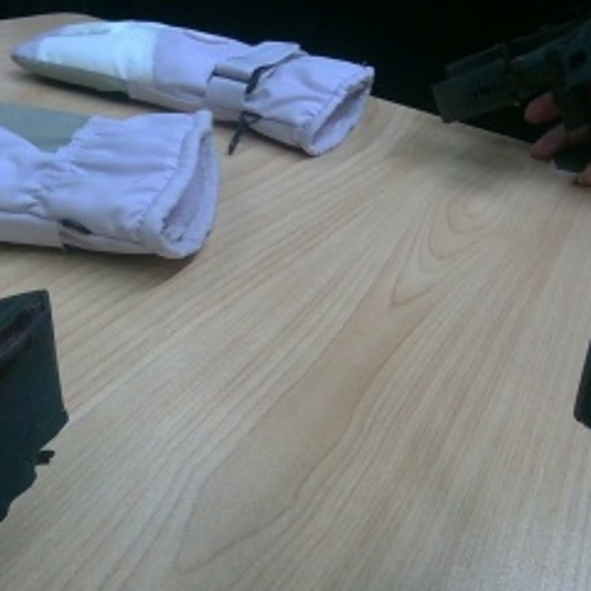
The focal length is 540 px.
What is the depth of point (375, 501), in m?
0.14
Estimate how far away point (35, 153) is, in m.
0.21
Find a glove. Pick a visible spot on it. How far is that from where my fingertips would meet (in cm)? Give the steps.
Where the fingertips would meet: pixel (314, 331), depth ≈ 11.4 cm
Glove: pixel (291, 92), depth ≈ 31.3 cm
Ahead = object depth − fingertip depth = 31.3 − 11.4 = 19.9 cm
Right of the fingertips ≈ 0.4 cm
Down from the fingertips ≈ -12.7 cm
Distance = √(ahead² + right² + down²) = √(19.9² + 0.4² + (-12.7)²) = 23.6 cm
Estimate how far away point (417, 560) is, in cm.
13.1
